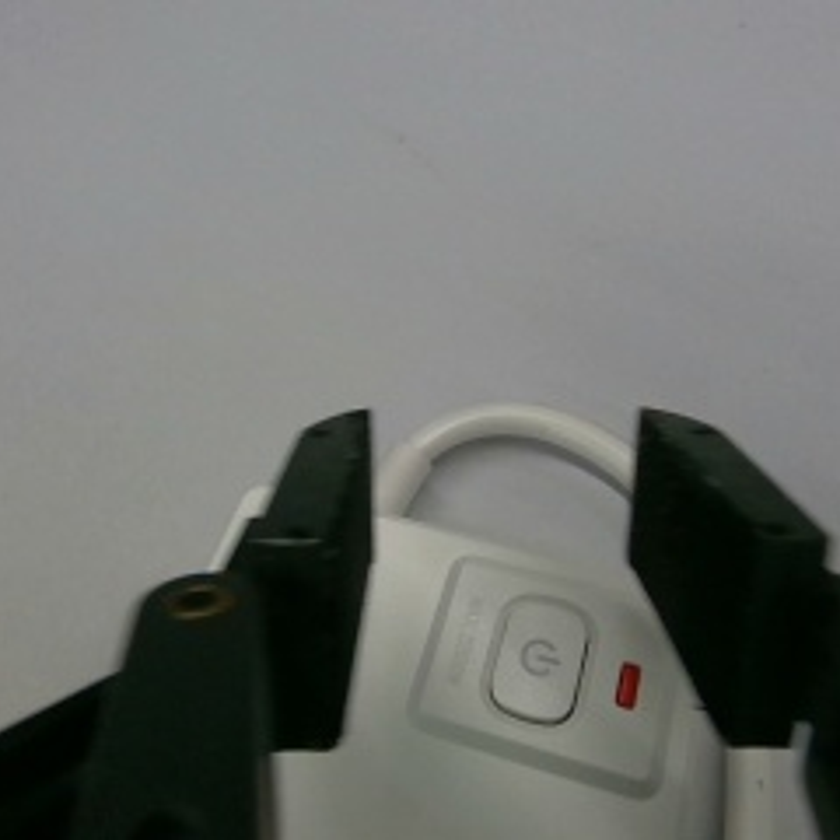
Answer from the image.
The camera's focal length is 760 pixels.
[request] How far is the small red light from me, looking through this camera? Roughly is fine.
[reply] 4 in
